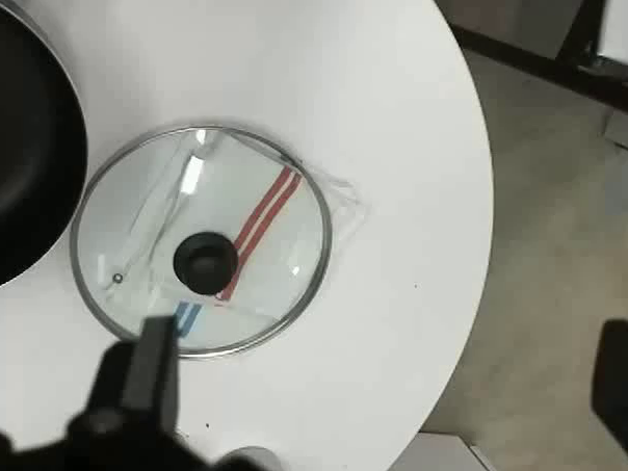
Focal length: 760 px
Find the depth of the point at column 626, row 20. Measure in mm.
around 1194 mm
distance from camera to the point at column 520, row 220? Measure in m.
around 1.804 m
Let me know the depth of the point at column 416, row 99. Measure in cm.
around 75.2 cm
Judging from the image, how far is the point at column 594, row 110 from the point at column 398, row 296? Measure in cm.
around 109.2 cm
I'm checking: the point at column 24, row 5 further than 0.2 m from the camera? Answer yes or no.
yes
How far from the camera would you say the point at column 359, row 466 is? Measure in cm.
around 94.2 cm
